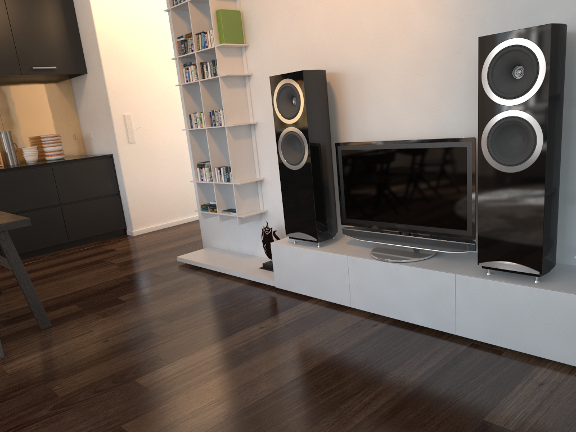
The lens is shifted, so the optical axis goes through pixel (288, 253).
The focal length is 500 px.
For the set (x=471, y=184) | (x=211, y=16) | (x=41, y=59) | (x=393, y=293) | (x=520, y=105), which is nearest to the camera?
(x=520, y=105)

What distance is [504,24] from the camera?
2195mm

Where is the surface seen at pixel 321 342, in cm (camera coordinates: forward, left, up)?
(248, -17, -45)

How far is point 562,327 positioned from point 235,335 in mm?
1543

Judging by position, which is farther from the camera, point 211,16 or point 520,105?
point 211,16

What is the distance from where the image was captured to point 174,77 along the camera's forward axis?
5.53 m

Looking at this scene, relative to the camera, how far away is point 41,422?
204cm

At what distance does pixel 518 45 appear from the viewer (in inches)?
73.9

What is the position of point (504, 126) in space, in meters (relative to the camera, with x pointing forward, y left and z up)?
(2.01, -0.87, 0.51)

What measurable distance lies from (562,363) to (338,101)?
6.01 ft

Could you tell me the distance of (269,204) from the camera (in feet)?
12.0

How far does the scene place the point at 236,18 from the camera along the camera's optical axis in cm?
332

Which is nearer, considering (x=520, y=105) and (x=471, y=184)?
(x=520, y=105)

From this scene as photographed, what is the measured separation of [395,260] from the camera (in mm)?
2539

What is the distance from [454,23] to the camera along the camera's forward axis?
2351 mm

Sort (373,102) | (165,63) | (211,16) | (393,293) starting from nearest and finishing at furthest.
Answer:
(393,293)
(373,102)
(211,16)
(165,63)

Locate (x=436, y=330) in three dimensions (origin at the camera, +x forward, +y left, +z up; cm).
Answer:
(249, -74, -39)

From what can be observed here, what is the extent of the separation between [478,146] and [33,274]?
3774 millimetres

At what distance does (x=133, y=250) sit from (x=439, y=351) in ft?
11.0

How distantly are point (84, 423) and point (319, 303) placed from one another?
1463mm

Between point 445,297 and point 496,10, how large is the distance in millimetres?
1308

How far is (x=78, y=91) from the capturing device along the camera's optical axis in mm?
5522

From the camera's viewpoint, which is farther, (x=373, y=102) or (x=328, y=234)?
(x=328, y=234)
